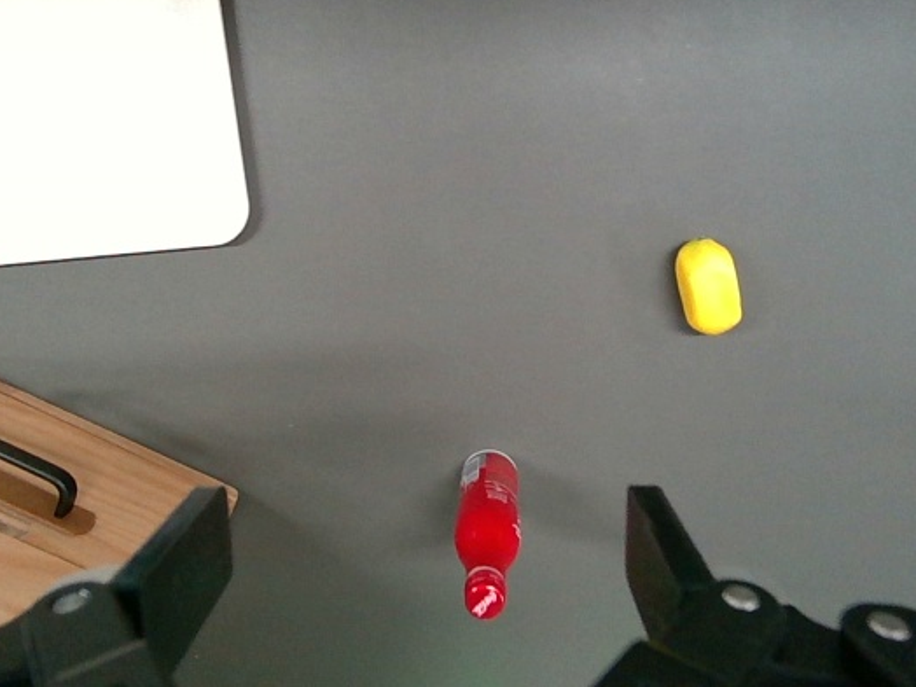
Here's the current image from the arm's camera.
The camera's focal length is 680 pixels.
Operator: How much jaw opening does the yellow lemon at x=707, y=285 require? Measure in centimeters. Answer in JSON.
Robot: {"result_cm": 5.0}
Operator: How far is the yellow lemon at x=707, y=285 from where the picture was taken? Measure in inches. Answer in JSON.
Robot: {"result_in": 21.5}
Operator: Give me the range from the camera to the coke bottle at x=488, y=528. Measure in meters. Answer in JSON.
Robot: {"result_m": 0.505}
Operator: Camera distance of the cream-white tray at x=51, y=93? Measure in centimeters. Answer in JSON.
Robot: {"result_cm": 58.3}
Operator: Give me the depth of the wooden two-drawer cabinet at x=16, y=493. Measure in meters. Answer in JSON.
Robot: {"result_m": 0.505}
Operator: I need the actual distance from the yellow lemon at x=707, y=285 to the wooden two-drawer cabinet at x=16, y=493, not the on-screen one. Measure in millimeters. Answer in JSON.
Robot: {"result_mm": 560}
